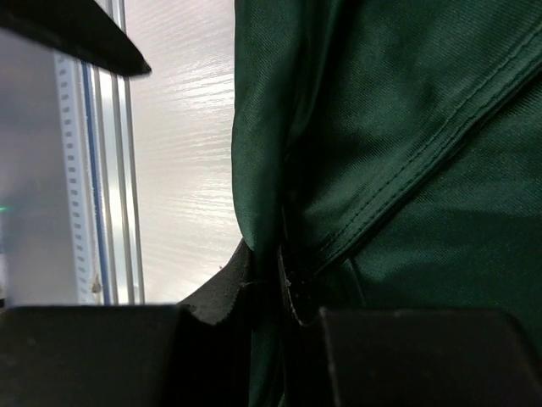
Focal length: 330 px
camera depth of the spot at pixel column 15, row 228 = 49.0 centimetres.
camera-to-spot at pixel column 125, row 155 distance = 24.2 centimetres.
spatial distance the napkin at column 389, row 153 to the spot at pixel column 207, row 68 = 10.9 centimetres.
depth to the napkin at column 389, row 153 = 11.8 centimetres.
